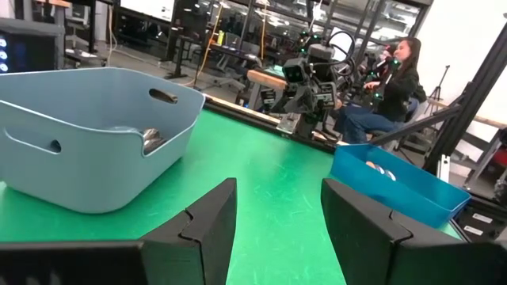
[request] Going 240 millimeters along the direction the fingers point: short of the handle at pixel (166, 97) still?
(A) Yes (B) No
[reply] A
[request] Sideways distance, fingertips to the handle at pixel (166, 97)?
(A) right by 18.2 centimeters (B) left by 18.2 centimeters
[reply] B
